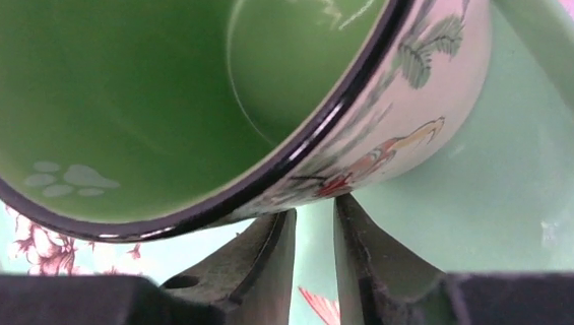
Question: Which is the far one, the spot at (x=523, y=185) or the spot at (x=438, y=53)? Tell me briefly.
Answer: The spot at (x=523, y=185).

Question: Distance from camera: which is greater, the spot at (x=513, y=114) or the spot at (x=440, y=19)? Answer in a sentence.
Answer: The spot at (x=513, y=114) is more distant.

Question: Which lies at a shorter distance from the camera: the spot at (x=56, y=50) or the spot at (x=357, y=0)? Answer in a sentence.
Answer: The spot at (x=56, y=50) is the nearer one.

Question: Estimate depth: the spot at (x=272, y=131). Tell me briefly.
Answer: Estimated at 15.5 cm.

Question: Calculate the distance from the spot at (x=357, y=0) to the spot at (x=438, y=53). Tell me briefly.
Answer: Just about 8.0 cm.

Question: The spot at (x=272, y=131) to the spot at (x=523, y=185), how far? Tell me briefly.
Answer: Somewhere around 8.5 cm.

